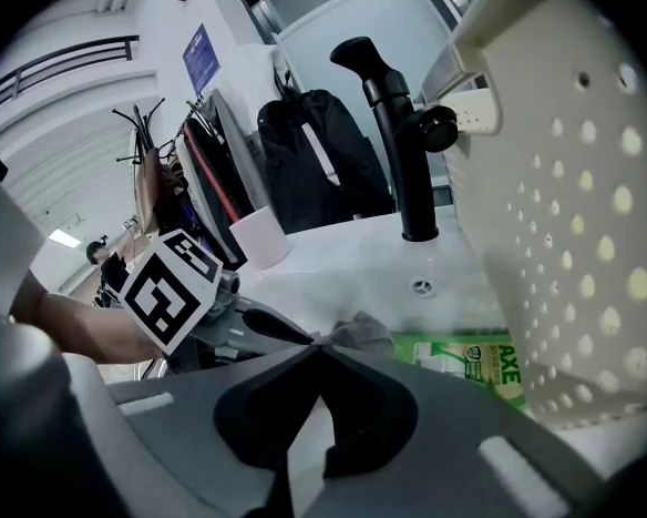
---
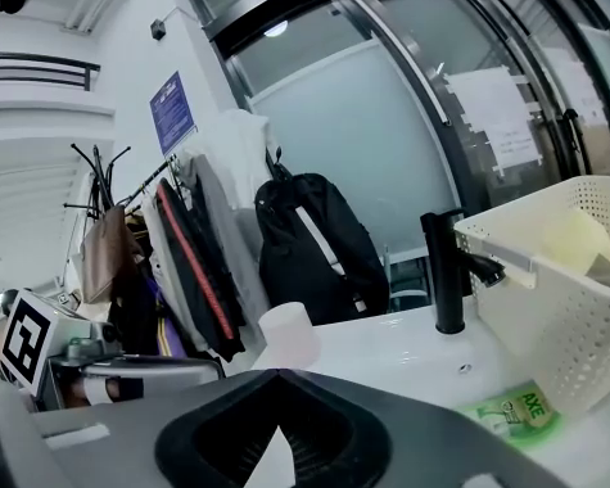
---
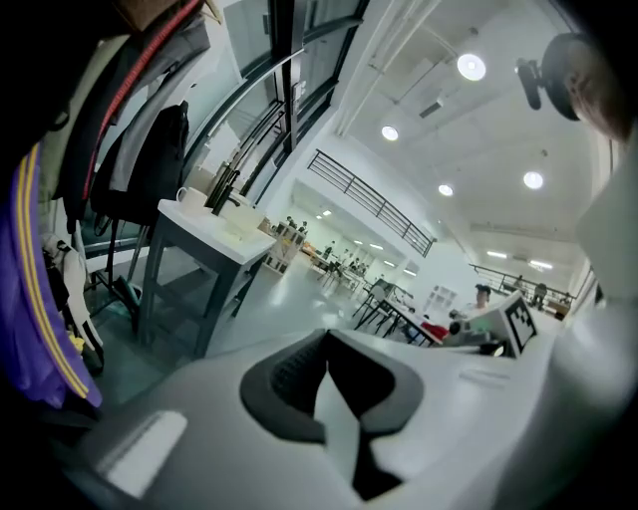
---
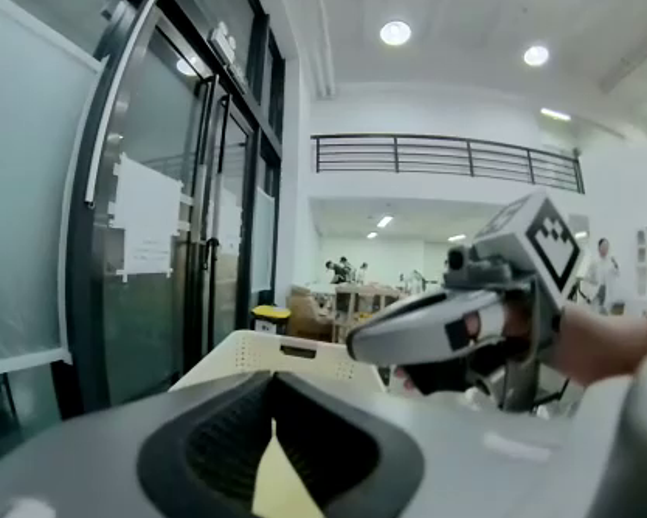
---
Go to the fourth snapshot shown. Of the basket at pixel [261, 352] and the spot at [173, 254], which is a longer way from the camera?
spot at [173, 254]
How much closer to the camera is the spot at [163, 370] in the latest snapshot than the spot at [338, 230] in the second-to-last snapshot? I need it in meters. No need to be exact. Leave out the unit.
4.51
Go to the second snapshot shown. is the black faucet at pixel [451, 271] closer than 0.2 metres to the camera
no
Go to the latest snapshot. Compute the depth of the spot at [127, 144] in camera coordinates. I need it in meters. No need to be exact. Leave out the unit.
0.78
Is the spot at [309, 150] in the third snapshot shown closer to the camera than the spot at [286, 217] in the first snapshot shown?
no
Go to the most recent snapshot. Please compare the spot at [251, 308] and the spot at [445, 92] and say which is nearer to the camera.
spot at [251, 308]
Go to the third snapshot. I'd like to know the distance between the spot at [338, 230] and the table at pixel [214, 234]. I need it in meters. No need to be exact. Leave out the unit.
5.33
